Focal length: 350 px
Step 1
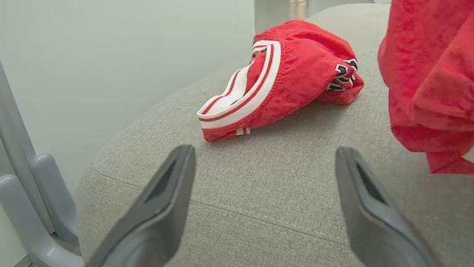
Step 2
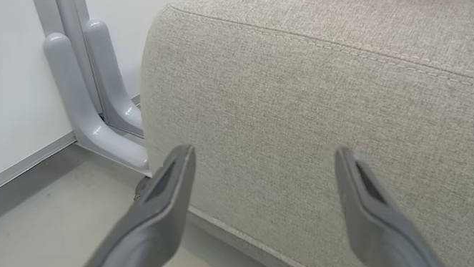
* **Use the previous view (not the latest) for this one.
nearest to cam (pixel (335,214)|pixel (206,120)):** Pixel (335,214).
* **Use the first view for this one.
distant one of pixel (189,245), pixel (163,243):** Pixel (189,245).
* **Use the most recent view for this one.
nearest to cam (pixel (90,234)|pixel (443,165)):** Pixel (443,165).
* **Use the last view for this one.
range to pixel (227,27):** 290mm.
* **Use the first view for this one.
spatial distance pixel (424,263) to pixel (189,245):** 288mm.
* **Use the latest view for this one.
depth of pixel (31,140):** 530mm.
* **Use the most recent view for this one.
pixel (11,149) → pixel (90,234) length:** 166mm.
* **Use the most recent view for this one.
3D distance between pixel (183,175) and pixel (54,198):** 552mm.
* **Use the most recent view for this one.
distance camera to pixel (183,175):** 94mm.
